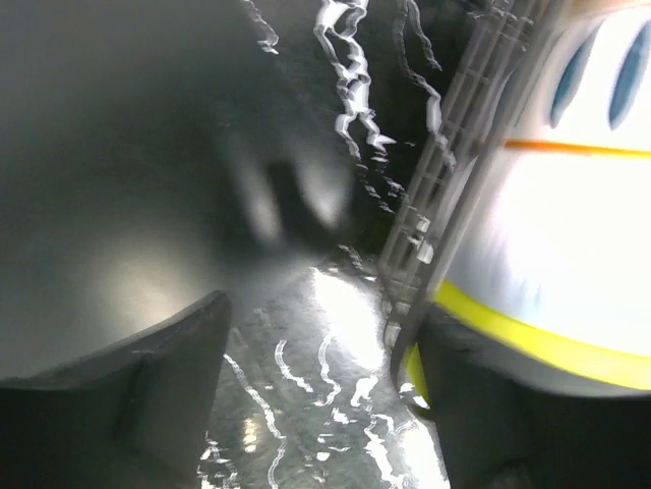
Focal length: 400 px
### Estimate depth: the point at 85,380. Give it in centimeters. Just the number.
6.3

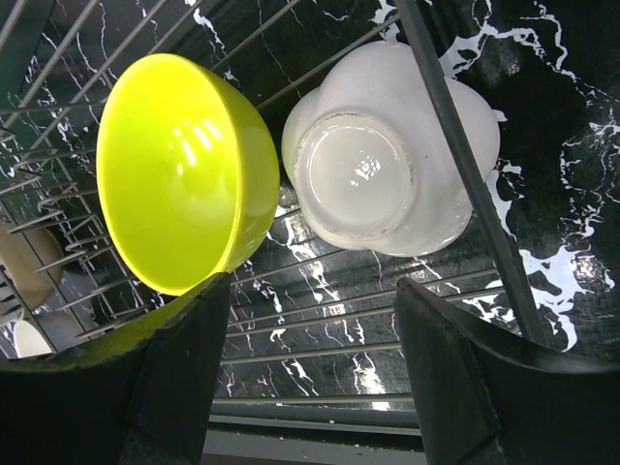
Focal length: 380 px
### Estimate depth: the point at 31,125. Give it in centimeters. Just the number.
35.3

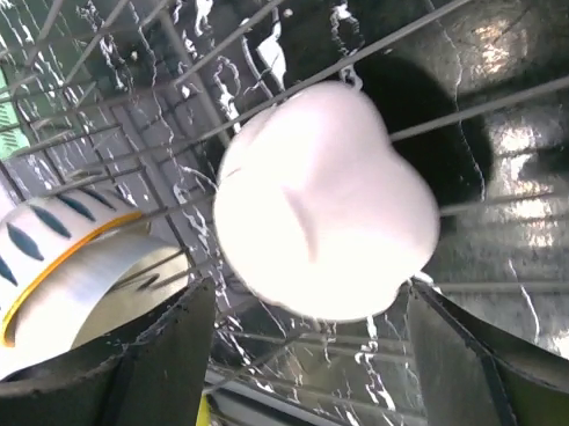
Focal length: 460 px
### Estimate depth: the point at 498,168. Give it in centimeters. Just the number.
15.9

